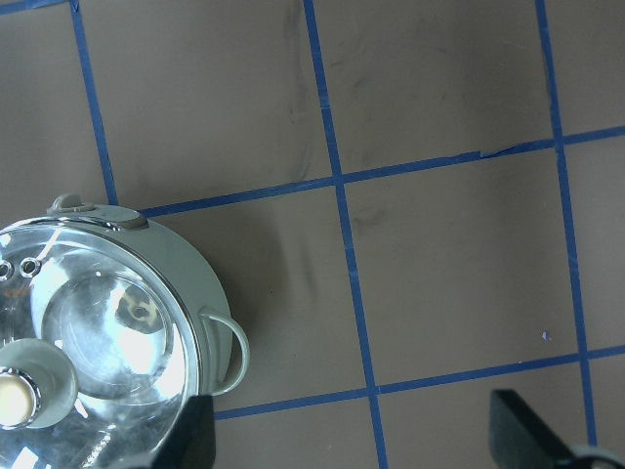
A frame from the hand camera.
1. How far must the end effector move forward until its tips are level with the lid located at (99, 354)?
About 24.5 centimeters.
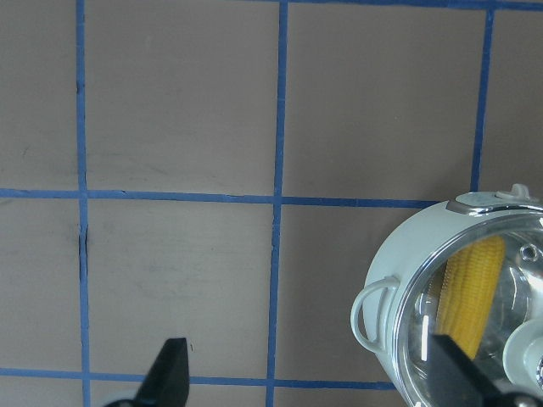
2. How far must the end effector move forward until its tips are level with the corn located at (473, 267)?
About 23.2 centimeters.
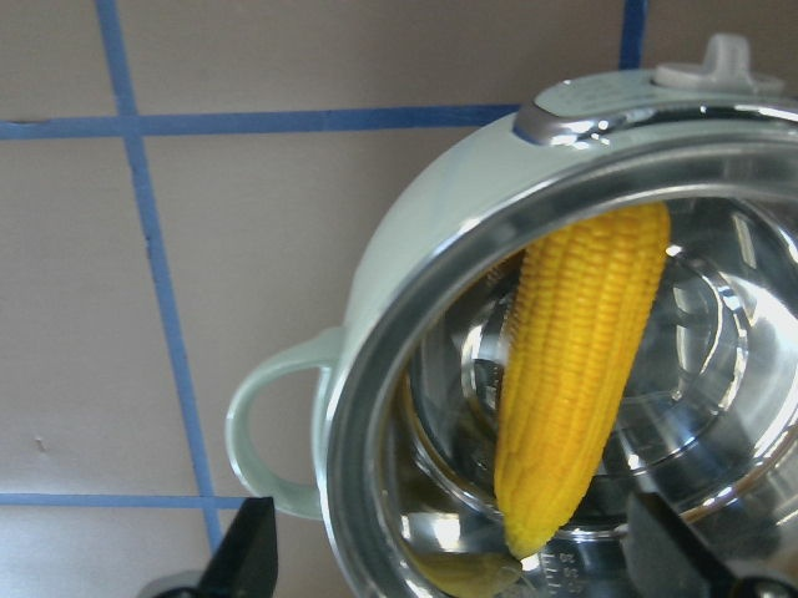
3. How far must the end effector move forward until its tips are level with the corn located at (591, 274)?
About 5.1 centimeters.
